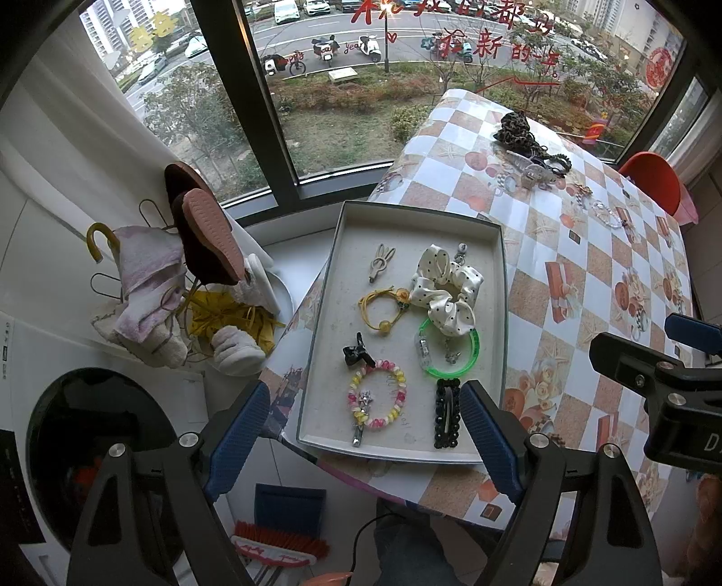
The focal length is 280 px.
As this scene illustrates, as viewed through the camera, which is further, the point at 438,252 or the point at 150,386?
the point at 150,386

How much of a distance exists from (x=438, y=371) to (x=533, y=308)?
0.536 feet

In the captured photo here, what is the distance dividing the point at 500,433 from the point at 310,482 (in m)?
0.864

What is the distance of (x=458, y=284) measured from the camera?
0.982 ft

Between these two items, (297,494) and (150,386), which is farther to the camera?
(297,494)

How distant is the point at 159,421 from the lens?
0.507 m

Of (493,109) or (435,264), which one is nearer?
(435,264)

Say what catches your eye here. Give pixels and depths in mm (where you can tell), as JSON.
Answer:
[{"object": "neon green plastic bangle", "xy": [446, 349]}, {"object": "small black bow clip", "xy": [356, 354], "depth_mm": 293}, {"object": "beige rabbit-shaped clip", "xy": [381, 263], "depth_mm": 343}, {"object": "black beaded snap clip", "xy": [446, 412], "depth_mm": 282}, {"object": "shallow grey rectangular tray", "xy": [502, 315], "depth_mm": 300}]

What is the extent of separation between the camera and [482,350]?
309 millimetres

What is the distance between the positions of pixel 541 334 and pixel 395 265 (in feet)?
0.707

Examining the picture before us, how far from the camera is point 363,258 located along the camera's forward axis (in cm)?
34.8

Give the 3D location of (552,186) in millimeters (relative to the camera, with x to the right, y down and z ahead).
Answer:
(346, -225, 392)

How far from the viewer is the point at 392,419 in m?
0.280

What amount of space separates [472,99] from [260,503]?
1264 millimetres

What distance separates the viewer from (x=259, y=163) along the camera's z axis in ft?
2.157

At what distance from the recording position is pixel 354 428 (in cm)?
28.6

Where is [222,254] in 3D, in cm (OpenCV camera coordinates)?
(-26.3, -9.9, 46.4)

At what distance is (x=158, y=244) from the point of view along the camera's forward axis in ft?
1.496
